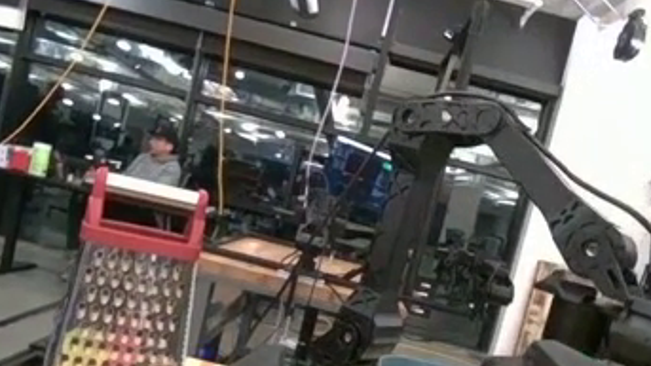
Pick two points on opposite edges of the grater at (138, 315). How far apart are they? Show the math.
Real size ≈ 12.0 cm
Edges: (68, 292), (187, 331)
Size in pixels = √((187 - 68)² + (331 - 292)²) = 125 px
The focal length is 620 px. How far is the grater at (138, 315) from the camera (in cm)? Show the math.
Distance from the camera = focal length · real size / size in pixels = 620 · 12.0 / 125 = 59.5 cm
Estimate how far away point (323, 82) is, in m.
4.76
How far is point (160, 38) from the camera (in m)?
4.65
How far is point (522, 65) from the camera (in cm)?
484.6
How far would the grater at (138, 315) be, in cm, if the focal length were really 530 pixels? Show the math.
Distance from the camera = focal length · real size / size in pixels = 530 · 12.0 / 125 = 50.9 cm
